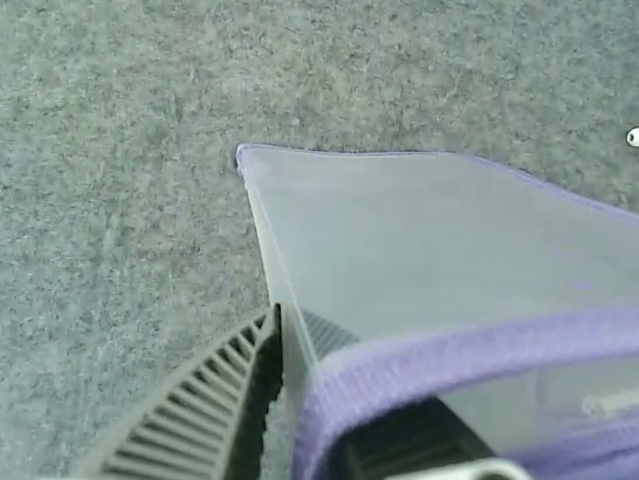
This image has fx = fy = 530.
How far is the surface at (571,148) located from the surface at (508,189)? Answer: Around 2.4 inches
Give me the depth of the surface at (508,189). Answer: Around 11.0 inches
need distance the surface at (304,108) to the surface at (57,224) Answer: Around 5.5 inches
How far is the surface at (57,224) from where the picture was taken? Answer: Around 10.3 inches
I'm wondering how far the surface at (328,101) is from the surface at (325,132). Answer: Around 0.8 inches
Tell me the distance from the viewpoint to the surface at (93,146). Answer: Around 10.7 inches
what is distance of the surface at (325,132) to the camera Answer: Around 11.4 inches
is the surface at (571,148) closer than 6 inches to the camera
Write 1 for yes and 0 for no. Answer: 0
